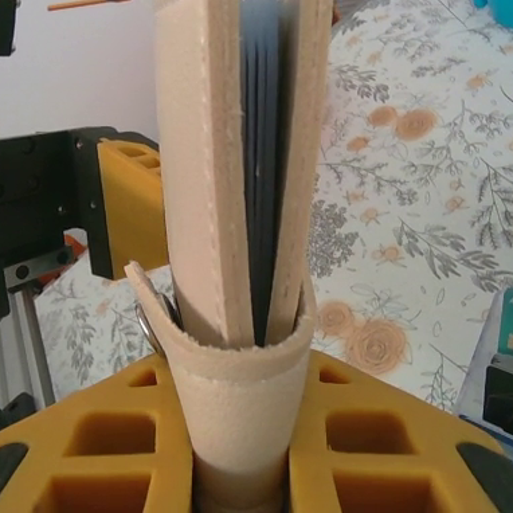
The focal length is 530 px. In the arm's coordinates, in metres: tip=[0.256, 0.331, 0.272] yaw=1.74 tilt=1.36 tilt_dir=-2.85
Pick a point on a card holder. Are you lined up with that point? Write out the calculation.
Card holder: at (238, 122)
Spot straight below the gripper: (239, 382)
Error right in the picture ≈ 0.027 m
Error up in the picture ≈ -0.001 m
Picture right, in the arm's axes = (cos(yaw), sin(yaw)) = (cos(1.74), sin(1.74)) = (-0.168, 0.986)
Picture up, in the arm's axes = (-sin(yaw), cos(yaw)) = (-0.986, -0.168)
Move = error right × picture right + error up × picture up = 0.027 × (-0.168, 0.986) + (-0.001) × (-0.986, -0.168) = (-0.004, 0.027) m
New position = tip + move = (0.256, 0.331) + (-0.004, 0.027) = (0.252, 0.358) m
Distance to move = √((-0.004)² + 0.027²) = 0.027 m
Lined up (within 0.02 m)? 0.027 ≥ 0.02, so no
